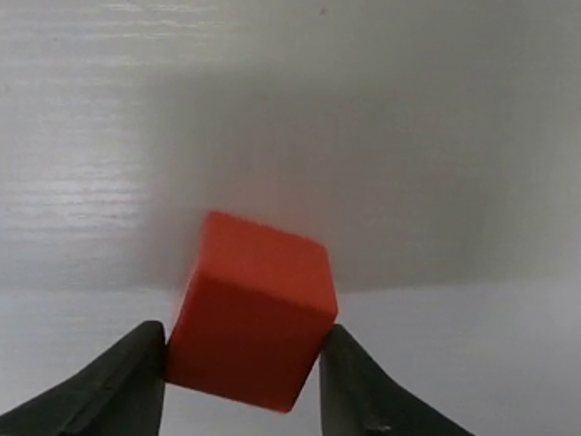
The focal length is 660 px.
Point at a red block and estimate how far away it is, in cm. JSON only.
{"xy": [257, 314], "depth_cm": 13.2}
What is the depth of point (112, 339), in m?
0.170
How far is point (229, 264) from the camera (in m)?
0.133
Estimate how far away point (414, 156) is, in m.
0.146
